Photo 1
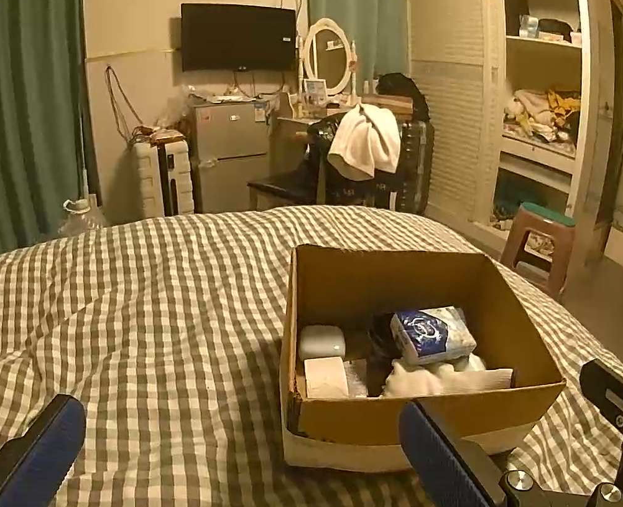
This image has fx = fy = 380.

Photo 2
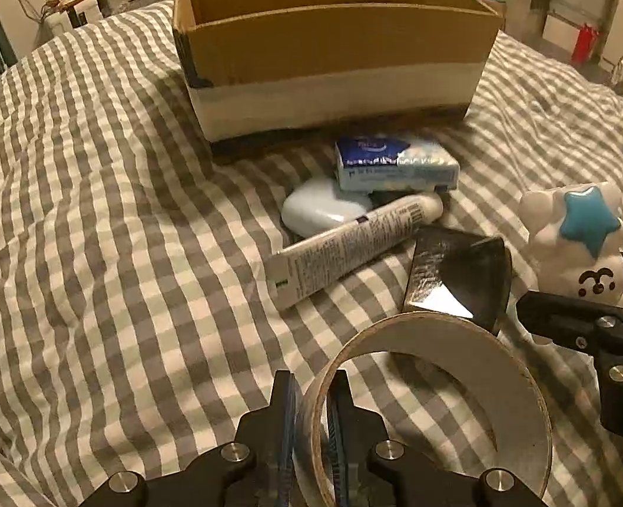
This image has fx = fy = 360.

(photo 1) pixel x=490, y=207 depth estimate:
8.1 feet
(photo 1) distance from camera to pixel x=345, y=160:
4.5 feet
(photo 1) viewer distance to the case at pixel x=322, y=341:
1.2 feet
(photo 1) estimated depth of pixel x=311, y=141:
4.8 feet
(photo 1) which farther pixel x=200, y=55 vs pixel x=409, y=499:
pixel x=200, y=55
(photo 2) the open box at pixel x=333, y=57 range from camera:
0.6 feet
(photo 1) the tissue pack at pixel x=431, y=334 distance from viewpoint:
1.1 feet
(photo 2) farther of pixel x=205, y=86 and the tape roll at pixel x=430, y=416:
pixel x=205, y=86
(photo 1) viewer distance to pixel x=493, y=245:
7.8 feet
